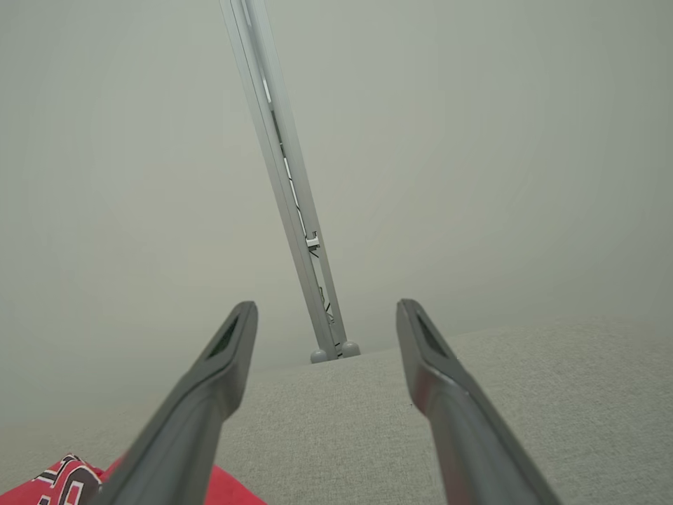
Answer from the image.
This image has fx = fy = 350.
Where along the depth axis is the point at (599, 74), counting from the camera in cm? Just the number.
Answer: 59.6
Which is the closer of the two, the point at (648, 456) or the point at (469, 300)?
Answer: point at (648, 456)
Compute the norm of the vector from the point at (90, 160) to the point at (266, 342). I need it in cm. Just the number.
Answer: 49.6
Camera-to-point at (90, 160) range in cm? Just the number.
Answer: 63.7
Is the point at (69, 219) nearer than 200 centimeters to the camera or not? Return a boolean.
Answer: true
In terms of distance to the camera, which is greater: the point at (301, 38) or the point at (266, 342)?
Answer: point at (266, 342)
